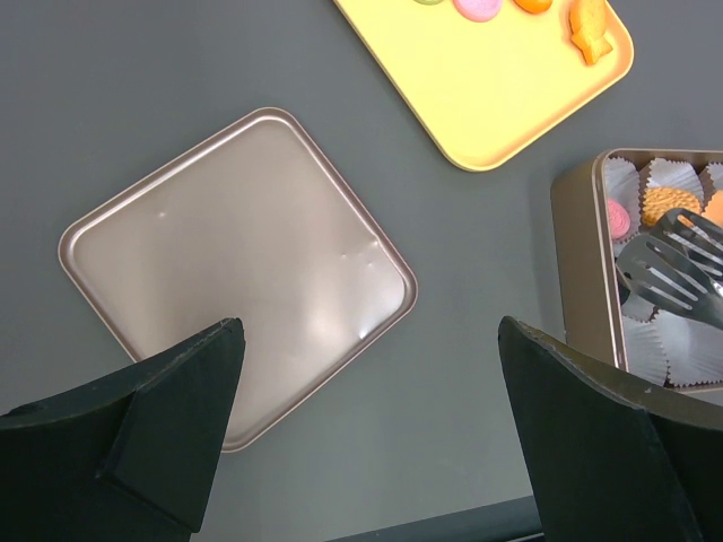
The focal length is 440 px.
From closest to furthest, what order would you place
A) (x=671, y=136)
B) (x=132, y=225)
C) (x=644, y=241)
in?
1. (x=132, y=225)
2. (x=644, y=241)
3. (x=671, y=136)

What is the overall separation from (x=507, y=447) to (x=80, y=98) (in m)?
0.407

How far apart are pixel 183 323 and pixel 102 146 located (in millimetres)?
137

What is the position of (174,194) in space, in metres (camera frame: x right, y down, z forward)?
(-0.136, -0.055, 0.311)

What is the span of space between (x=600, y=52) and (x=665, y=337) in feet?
0.826

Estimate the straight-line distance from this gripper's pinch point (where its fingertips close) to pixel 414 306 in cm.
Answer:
19.3

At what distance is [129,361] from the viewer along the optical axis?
0.294 m

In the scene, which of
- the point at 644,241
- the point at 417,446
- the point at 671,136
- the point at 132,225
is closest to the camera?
the point at 132,225

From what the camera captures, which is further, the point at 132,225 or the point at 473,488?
the point at 473,488

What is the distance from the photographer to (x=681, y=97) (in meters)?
0.416

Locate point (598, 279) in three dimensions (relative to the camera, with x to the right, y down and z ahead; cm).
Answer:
(17.0, 0.6, 32.4)

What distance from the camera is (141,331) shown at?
296 mm

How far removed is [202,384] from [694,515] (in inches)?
4.11

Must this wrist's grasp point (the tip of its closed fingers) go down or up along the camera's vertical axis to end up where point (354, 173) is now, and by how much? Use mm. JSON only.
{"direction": "up", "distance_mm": 95}

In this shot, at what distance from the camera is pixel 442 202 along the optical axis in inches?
13.92

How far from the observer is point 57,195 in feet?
0.970

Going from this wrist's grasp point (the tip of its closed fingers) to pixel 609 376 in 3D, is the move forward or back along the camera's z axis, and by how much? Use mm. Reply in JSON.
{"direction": "back", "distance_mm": 58}

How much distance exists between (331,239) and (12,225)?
21.2cm

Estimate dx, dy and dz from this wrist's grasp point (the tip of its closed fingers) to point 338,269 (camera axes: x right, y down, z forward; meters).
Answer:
(-0.022, -0.021, 0.179)

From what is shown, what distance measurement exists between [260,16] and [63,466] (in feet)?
1.179

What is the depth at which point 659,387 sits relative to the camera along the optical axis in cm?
8.7

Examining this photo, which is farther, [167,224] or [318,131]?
[318,131]

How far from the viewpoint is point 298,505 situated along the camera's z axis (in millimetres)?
306

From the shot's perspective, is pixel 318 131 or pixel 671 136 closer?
pixel 318 131

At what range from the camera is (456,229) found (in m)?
0.353

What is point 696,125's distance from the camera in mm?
416

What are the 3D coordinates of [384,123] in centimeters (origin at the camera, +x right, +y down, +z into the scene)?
(1.4, -11.8, 35.1)
